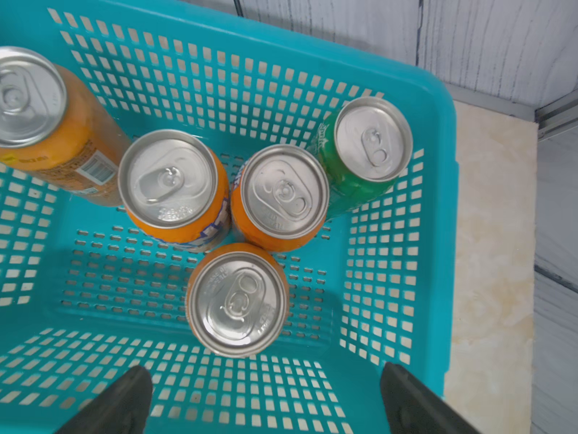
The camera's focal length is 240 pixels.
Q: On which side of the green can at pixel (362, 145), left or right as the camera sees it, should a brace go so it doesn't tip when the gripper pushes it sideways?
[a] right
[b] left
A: a
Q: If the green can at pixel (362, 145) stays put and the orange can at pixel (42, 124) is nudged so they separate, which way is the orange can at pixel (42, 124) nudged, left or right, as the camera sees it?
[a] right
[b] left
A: b
